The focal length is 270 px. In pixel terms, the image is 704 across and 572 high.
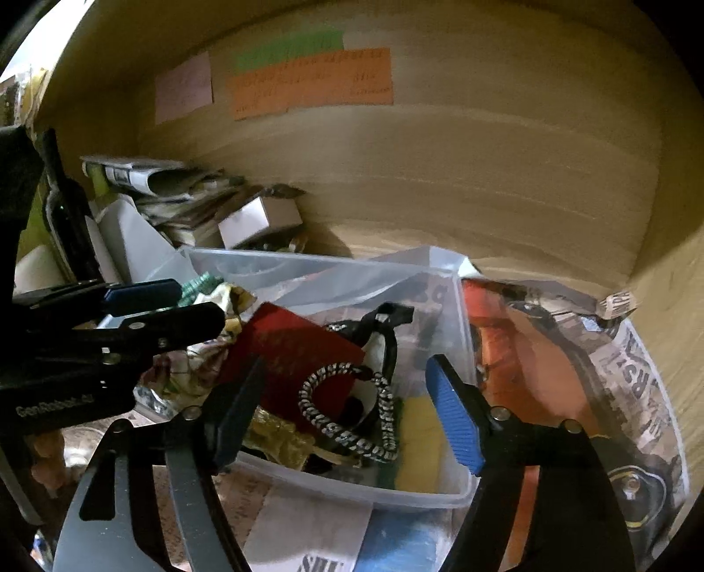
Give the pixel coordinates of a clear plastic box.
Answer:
(462, 492)

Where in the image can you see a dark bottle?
(66, 211)

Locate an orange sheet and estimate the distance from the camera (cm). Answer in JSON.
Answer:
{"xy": [528, 374], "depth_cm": 18.8}

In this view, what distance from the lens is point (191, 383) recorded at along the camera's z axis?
4.99 inches

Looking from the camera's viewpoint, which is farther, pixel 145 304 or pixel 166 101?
pixel 166 101

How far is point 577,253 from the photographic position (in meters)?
0.218

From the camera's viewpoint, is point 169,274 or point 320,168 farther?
point 320,168

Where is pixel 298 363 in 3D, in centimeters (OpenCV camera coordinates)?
(-2.6, 4.1, 14.7)

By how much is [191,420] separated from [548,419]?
0.231 m

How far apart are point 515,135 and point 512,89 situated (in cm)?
4.7

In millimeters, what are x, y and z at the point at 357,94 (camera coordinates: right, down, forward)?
(13, -198, 221)

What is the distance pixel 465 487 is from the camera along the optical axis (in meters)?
0.078

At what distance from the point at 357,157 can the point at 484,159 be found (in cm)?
13.1

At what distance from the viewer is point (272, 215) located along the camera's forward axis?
0.273m

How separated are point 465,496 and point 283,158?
34.4cm

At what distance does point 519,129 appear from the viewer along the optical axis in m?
0.182

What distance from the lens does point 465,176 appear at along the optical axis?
234mm

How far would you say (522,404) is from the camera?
0.548ft

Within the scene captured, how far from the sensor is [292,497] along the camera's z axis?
0.128 metres

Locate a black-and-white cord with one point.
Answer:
(352, 409)
